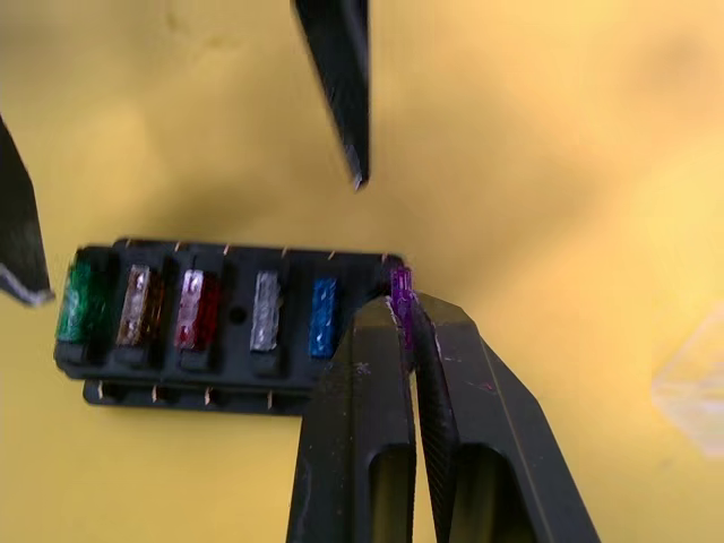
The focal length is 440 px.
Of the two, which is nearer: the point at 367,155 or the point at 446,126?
the point at 367,155

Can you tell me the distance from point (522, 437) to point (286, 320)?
0.081 m

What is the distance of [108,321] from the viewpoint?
0.419 ft

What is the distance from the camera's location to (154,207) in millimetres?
153

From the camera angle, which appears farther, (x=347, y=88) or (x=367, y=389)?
(x=347, y=88)

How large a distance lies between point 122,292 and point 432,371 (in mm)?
100

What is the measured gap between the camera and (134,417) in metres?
0.137

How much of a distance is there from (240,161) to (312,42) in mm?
70

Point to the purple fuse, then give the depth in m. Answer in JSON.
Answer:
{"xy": [399, 285], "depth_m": 0.109}

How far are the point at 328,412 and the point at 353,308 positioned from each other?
2.66 inches

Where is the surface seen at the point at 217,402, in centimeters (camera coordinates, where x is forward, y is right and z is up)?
(13.5, -4.3, -4.0)

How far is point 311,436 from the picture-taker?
0.061 meters

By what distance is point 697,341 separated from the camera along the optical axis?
0.150m

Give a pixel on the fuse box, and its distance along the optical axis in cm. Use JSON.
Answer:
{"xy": [226, 321], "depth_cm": 12.9}

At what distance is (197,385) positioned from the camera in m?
0.129

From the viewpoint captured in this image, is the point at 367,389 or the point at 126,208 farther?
the point at 126,208

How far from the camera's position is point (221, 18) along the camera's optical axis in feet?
0.563

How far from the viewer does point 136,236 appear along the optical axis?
0.151m

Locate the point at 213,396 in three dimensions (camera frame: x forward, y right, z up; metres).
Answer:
(0.134, -0.044, -0.038)
